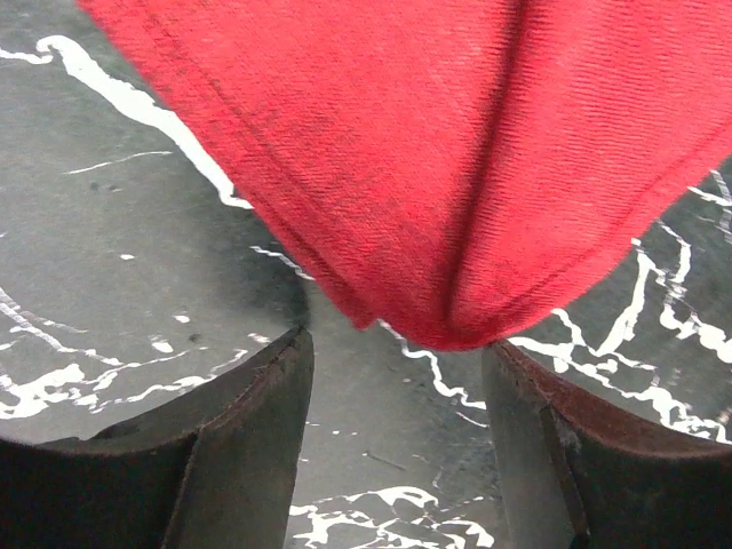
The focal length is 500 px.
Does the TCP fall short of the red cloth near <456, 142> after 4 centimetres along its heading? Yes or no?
No

